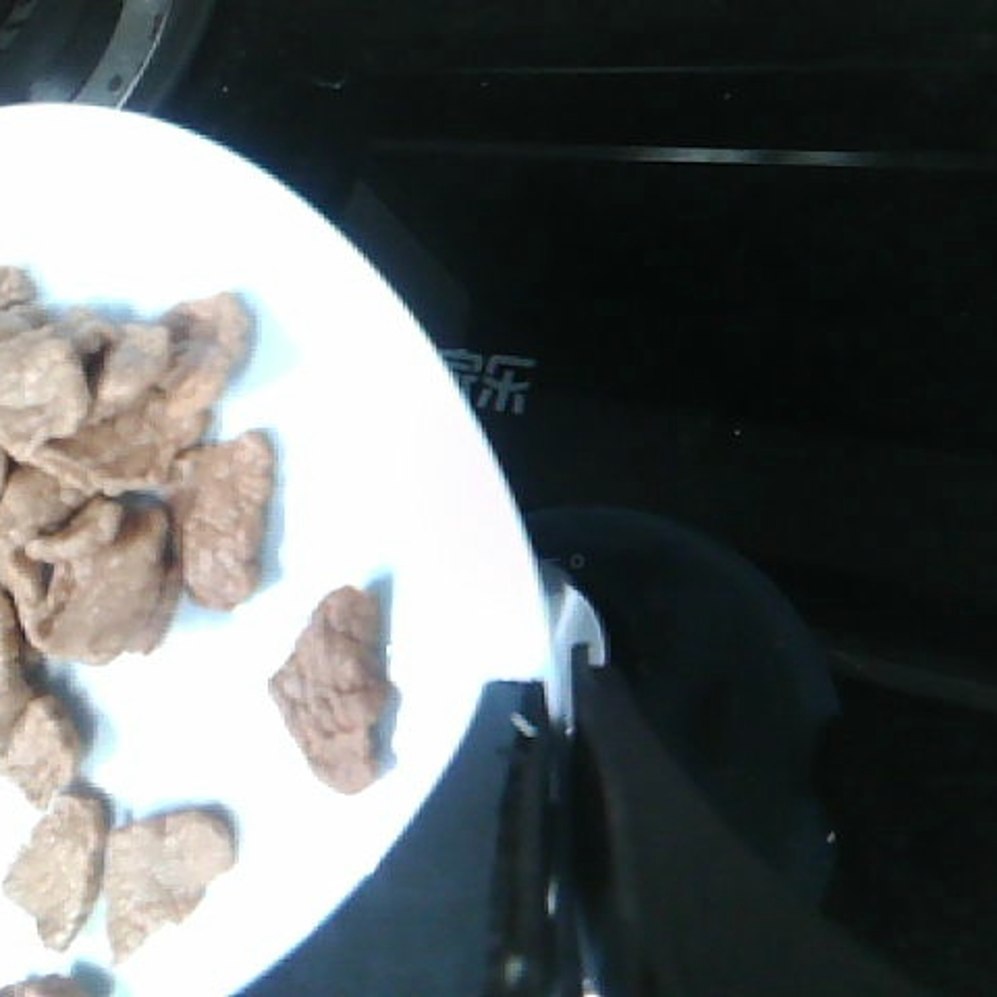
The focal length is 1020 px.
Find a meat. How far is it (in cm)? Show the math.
Pixel: (329, 690)
Endpoints: (318, 606), (347, 792)
Apparent span = √((347 − 318)² + (792 − 606)²) = 188 px
Real span ≈ 2.5 cm
Distance from the camera = focal length × real span / apparent span = 1020 × 2.5 / 188 = 13.6 cm
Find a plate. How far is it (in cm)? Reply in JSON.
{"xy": [125, 212], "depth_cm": 13.7}
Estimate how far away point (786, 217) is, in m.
0.245
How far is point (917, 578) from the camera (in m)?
0.214
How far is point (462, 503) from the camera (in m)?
0.120
